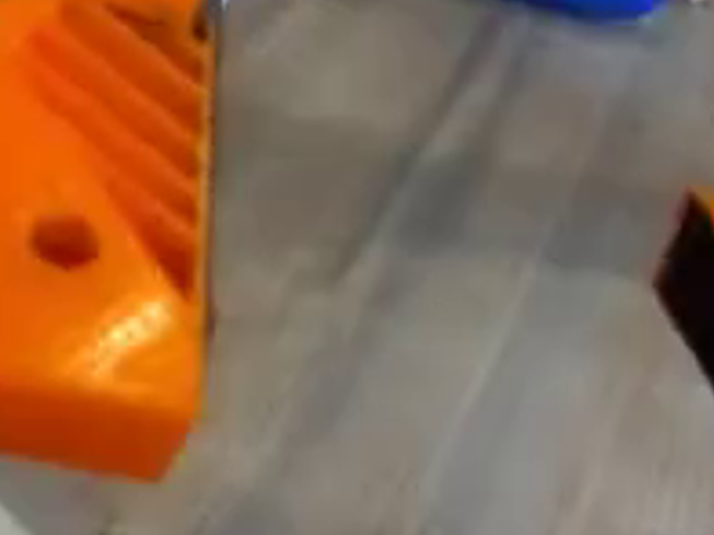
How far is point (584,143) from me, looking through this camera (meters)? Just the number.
0.61

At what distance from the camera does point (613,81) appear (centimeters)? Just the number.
67

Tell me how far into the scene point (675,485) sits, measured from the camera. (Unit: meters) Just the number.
0.45

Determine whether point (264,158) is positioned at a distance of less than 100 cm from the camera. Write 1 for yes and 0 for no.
1

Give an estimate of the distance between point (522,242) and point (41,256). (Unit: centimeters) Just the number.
41

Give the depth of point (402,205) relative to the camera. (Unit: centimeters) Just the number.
53

